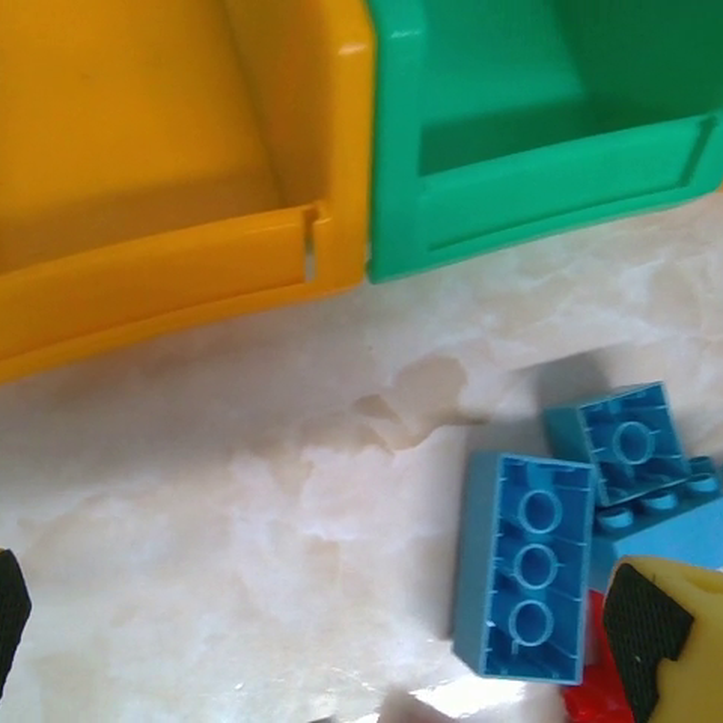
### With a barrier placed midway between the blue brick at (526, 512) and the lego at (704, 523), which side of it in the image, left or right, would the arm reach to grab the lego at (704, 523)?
right

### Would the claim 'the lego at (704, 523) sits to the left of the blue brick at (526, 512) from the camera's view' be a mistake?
yes

